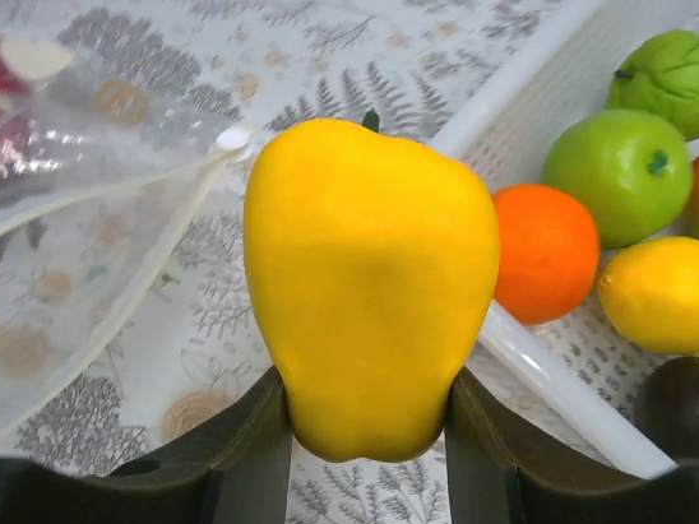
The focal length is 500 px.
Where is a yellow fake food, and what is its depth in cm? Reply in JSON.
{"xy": [371, 230], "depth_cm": 10.3}
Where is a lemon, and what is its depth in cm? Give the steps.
Location: (675, 296)
Edge pixels: (656, 239), (694, 354)
Apparent size = sqrt((694 - 656)**2 + (354 - 239)**2) = 121 px
Physical size ~ 6.5 cm
Depth = focal length * physical size / apparent size = 500 * 6.5 / 121 = 26.9 cm
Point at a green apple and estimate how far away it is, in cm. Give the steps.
Location: (621, 162)
Edge pixels: (578, 123), (672, 222)
Apparent size = sqrt((672 - 578)**2 + (222 - 123)**2) = 137 px
Physical size ~ 7.7 cm
Depth = focal length * physical size / apparent size = 500 * 7.7 / 137 = 28.1 cm
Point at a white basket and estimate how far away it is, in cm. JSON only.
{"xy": [552, 83], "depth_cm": 28.4}
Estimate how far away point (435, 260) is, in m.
0.107
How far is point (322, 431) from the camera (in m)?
0.129
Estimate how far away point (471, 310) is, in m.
0.118
